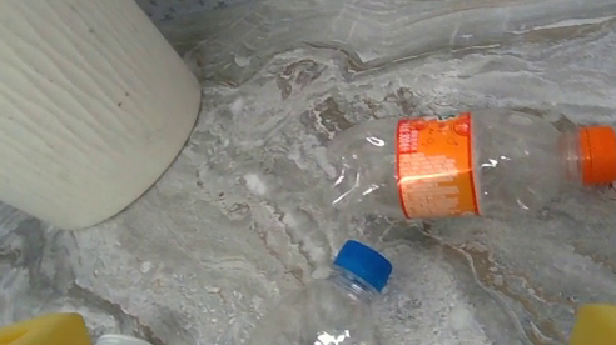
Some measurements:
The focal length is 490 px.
What's the spacing between the jaw tips and the orange-capped bottle at x=475, y=166? Answer: Close to 179 millimetres.
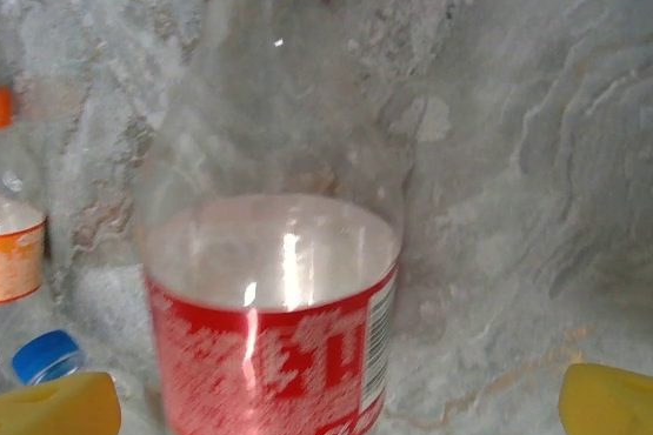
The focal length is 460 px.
What's the spacing between the jaw tips and the blue cap at x=50, y=355? Answer: Close to 209 millimetres.
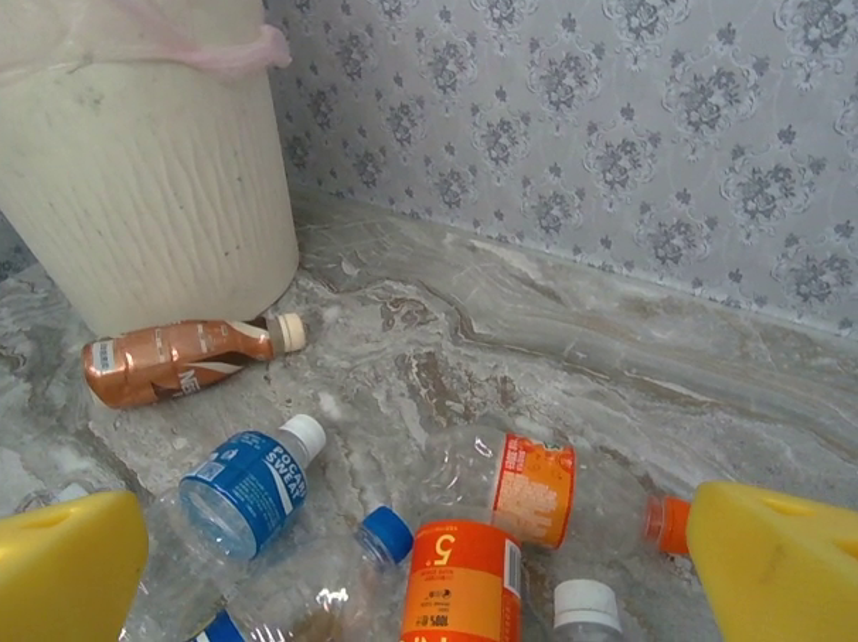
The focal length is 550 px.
What's the spacing between the jaw tips and the bin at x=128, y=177? Answer: Close to 356 millimetres.
